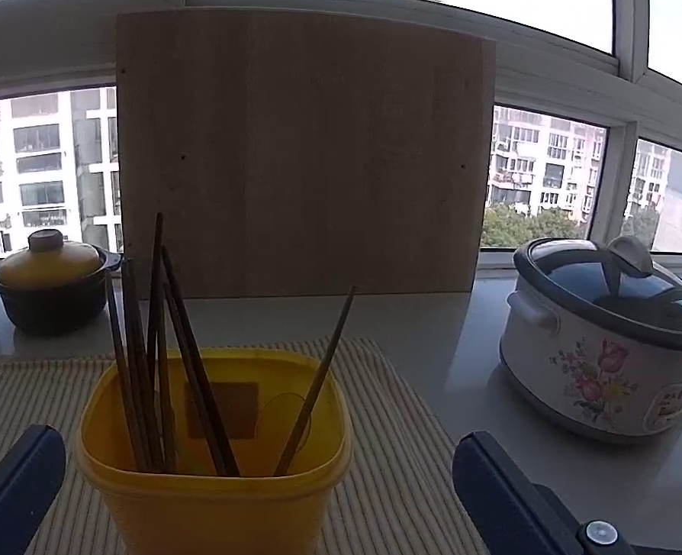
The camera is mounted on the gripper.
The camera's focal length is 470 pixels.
Roughly how far is the point at (x=349, y=227) from the point at (x=316, y=166) in the actual scene (cm)? Format: JSON
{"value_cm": 10.2}
Report the depth value at the point at (x=349, y=227). I need it in cm. Format: JSON
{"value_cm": 68.6}
I want the one farther from the camera, the point at (x=135, y=70) or the point at (x=319, y=435). Format: JSON
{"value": "point at (x=135, y=70)"}
